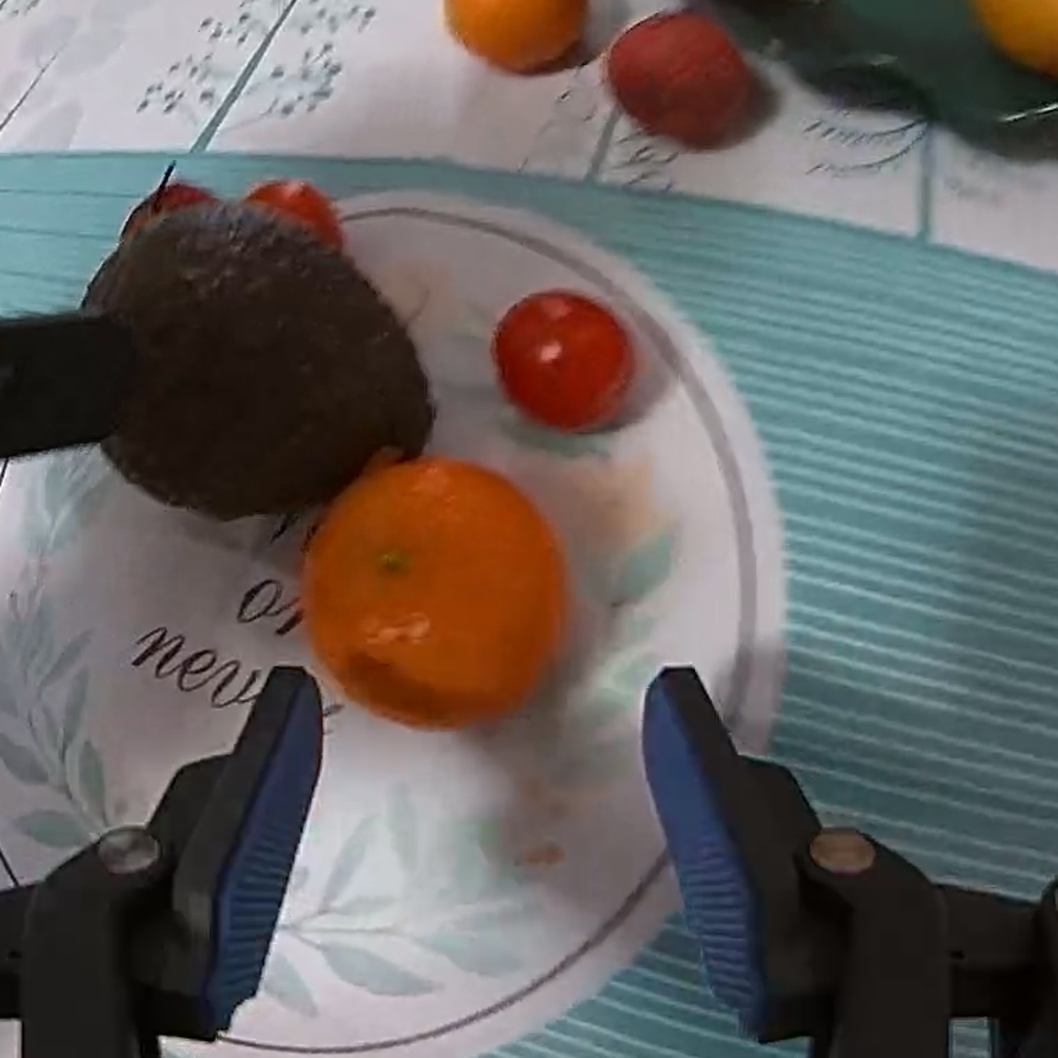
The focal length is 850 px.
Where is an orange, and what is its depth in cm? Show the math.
Location: (435, 604)
Opposite edges: (435, 458), (435, 726)
Size in the image = 726 - 458 = 268 px
True size: about 4.4 cm
Distance from the camera = focal length * true size / size in the image = 850 * 4.4 / 268 = 14.0 cm
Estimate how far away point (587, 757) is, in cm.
14.5
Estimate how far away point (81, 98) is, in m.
0.28
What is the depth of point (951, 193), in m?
0.17
